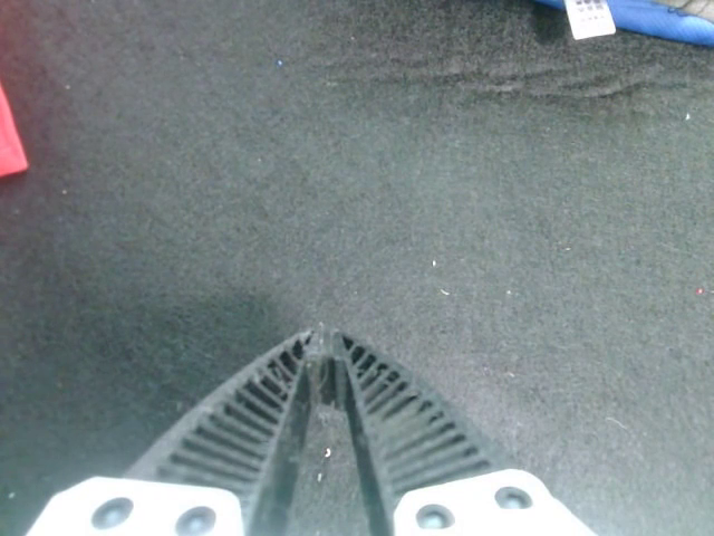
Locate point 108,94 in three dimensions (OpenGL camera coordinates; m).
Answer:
(-0.085, 0.056, -0.163)

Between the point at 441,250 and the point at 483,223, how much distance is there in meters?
0.02

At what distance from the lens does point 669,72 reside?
0.659ft

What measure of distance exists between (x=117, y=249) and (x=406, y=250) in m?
0.09

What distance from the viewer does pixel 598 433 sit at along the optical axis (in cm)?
16.3

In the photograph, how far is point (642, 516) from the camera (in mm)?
159

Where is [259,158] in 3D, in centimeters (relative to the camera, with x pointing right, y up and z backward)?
(-3.8, 3.7, -16.7)

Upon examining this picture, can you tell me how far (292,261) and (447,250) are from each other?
52 mm

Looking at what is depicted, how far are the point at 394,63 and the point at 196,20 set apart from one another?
7.0cm

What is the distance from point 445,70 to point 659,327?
0.389ft

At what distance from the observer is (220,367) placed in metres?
0.15

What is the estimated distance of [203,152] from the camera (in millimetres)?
164

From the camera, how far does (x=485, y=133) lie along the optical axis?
0.18 metres

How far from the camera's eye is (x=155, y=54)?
169 millimetres

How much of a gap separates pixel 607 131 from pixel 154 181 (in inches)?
6.36

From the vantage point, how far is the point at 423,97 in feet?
0.59

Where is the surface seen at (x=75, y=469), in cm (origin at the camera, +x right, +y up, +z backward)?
(-8.1, -5.5, -13.7)

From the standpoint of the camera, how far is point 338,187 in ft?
0.55
